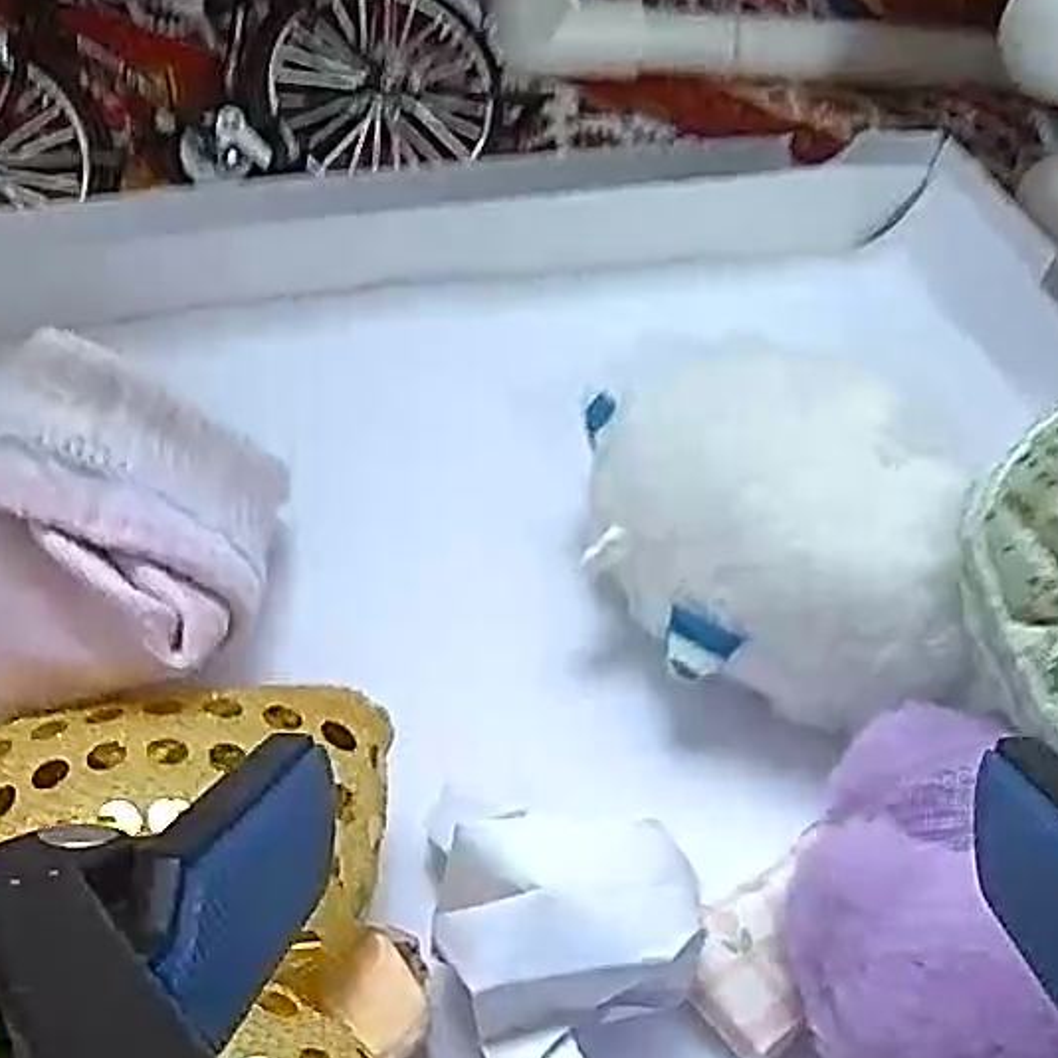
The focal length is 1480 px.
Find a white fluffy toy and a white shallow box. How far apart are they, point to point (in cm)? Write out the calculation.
White fluffy toy: at (775, 526), depth ≈ 25.6 cm
White shallow box: at (319, 238), depth ≈ 31.5 cm
Gap in the image plane ≈ 11.0 cm
Depth gap = 31.5 - 25.6 = 5.9 cm
Straight-line distance = sqrt(gap in the image plane^2 + depth gap^2) = sqrt(11.0^2 + 5.9^2) = 12.5 cm
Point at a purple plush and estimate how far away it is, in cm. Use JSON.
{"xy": [914, 971], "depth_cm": 20.1}
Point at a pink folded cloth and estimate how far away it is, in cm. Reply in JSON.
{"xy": [111, 526], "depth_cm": 20.9}
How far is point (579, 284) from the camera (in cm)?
35.1
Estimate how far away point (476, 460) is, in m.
0.30
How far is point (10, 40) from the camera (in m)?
0.33
